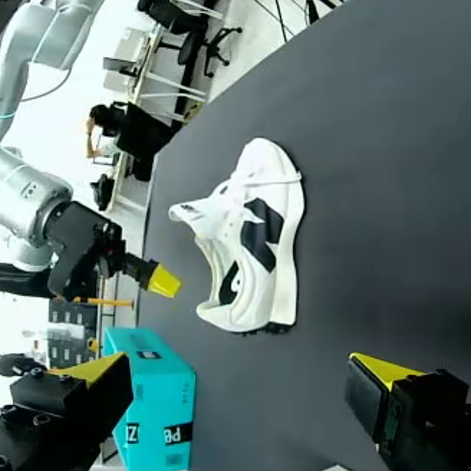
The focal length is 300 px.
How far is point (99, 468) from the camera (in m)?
2.44
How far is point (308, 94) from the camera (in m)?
0.43
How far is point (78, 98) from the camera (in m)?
2.95
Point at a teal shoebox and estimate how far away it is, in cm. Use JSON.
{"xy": [151, 434], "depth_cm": 55.9}
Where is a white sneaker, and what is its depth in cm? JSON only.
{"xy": [244, 226], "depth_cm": 38.1}
